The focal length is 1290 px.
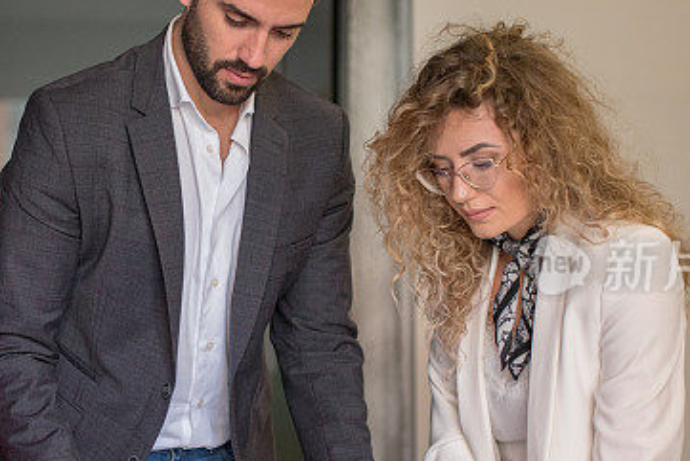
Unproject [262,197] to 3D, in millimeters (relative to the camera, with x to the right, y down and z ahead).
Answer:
(-117, -46, 1831)

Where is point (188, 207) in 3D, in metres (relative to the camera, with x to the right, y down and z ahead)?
(-0.22, -0.03, 1.82)

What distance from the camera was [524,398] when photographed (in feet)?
5.89

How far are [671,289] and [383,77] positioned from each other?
1779mm

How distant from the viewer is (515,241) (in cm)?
187

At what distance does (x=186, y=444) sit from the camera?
5.92ft

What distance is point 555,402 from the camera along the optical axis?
1.69m

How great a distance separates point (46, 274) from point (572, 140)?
72 cm

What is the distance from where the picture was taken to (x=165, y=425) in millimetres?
1795

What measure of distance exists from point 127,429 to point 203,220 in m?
0.31

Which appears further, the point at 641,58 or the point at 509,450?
the point at 641,58

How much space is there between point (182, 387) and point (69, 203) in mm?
302

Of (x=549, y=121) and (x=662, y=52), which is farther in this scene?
(x=662, y=52)

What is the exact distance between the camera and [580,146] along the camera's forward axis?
1.77 m

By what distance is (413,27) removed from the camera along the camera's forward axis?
11.0 ft

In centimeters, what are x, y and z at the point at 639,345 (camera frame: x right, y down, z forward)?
(36, 14, 163)

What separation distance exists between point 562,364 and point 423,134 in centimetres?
38

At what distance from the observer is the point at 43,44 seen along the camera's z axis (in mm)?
3581

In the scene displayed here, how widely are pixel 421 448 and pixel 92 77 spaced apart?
178 cm

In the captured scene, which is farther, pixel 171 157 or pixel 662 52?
pixel 662 52

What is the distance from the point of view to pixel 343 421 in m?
1.88
